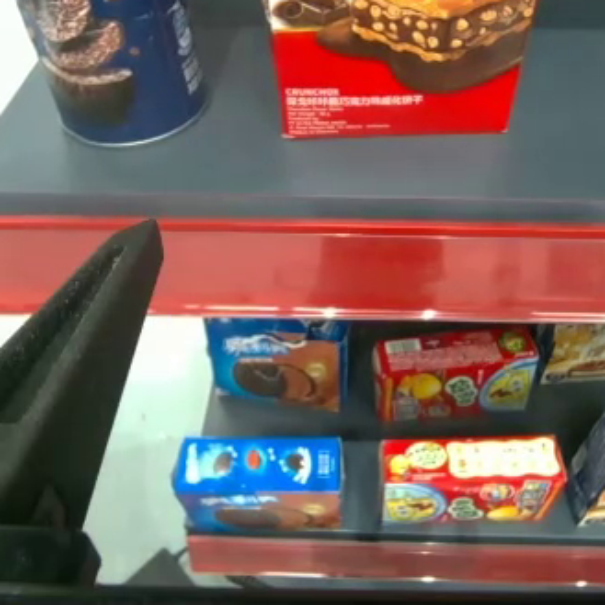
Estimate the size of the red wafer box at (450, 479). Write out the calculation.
Physical span: about 14.7 cm
Opposite edges: (385, 480), (565, 478)
Span in the image = sqrt((565 - 385)^2 + (480 - 478)^2) = 180 px
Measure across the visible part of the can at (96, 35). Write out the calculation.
Physical span: about 5.8 cm
Opposite edges: (38, 51), (186, 12)
Span in the image = sqrt((186 - 38)^2 + (51 - 12)^2) = 153 px
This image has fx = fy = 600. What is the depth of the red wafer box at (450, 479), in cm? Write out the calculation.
Distance = focal length * physical span / span in the image = 600 * 14.7 / 180 = 49.0 cm
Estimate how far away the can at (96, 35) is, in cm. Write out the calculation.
Distance = focal length * physical span / span in the image = 600 * 5.8 / 153 = 22.7 cm
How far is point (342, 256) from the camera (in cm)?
23.2
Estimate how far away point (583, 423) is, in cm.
60.6
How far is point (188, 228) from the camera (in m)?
0.229
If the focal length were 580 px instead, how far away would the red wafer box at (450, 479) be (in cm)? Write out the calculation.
Distance = focal length * physical span / span in the image = 580 * 14.7 / 180 = 47.4 cm
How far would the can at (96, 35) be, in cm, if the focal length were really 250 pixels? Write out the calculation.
Distance = focal length * physical span / span in the image = 250 * 5.8 / 153 = 9.5 cm
